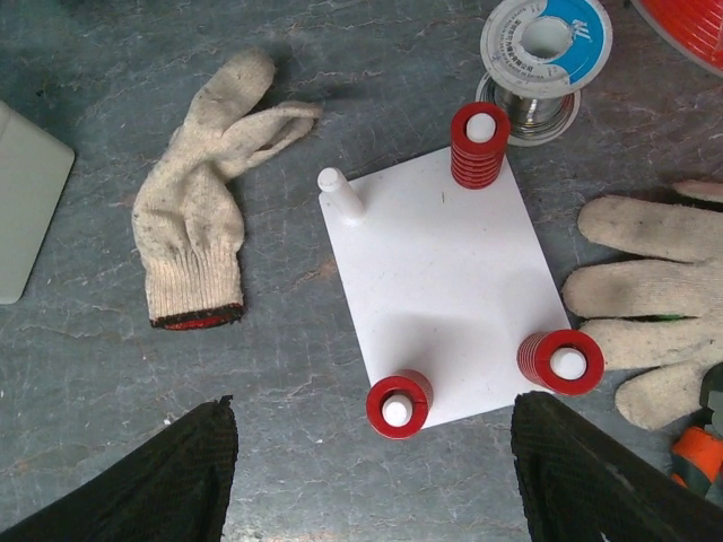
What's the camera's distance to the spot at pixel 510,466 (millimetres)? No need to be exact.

254

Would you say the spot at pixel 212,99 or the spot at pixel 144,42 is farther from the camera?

spot at pixel 144,42

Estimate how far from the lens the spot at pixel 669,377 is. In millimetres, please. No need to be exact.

241

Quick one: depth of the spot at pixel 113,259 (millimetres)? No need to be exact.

327

